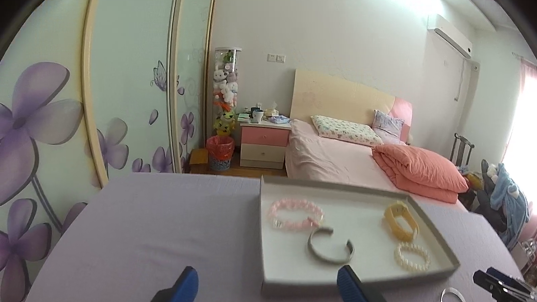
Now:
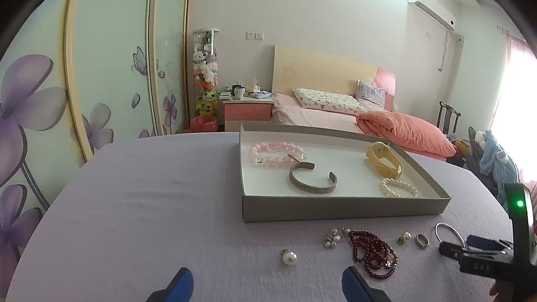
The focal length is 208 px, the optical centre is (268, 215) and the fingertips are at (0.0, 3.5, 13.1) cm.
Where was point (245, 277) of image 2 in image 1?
out of view
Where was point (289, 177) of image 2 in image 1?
[307, 245]
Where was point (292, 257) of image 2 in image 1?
out of view
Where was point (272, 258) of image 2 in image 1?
out of view
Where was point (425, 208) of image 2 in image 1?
[434, 278]
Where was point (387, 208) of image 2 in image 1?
[398, 282]
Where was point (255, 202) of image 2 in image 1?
[274, 286]
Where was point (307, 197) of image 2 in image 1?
[324, 283]
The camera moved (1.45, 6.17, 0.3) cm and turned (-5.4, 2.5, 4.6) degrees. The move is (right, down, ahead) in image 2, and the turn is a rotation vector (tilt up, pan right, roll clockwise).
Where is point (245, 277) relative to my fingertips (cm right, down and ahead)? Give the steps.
In image 1: out of view, so can't triangulate
Depth by eye ≈ 17.1 cm
Right of the camera ≈ -2.0 cm
Down from the camera ≈ 5.3 cm
From the fingertips = (right, down, depth) - fingertips = (-2.0, 5.3, 17.1) - (0.0, 3.5, 13.1) = (-2.0, 1.8, 4.0) cm
If I closed now, would that point be between the fingertips? no
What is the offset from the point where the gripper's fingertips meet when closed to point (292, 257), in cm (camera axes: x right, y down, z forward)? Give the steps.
In image 1: out of view, so can't triangulate
Depth by eye ≈ 18.0 cm
Right of the camera = (x - centre x) · depth / focal length = (292 - 268) · 18.0 / 208 = 2.1 cm
Down from the camera = (y - centre y) · depth / focal length = (257 - 215) · 18.0 / 208 = 3.6 cm
From the fingertips = (right, down, depth) - fingertips = (2.1, 3.6, 18.0) - (0.0, 3.5, 13.1) = (2.1, 0.1, 4.9) cm
If I closed now, would that point be between the fingertips? no
